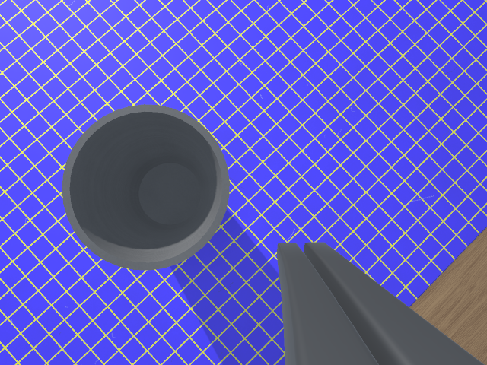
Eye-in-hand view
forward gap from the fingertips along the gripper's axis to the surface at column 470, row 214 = 9.7 cm
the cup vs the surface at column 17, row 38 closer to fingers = the cup
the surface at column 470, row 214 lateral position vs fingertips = right 14.9 cm
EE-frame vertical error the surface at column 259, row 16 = up 8.9 cm
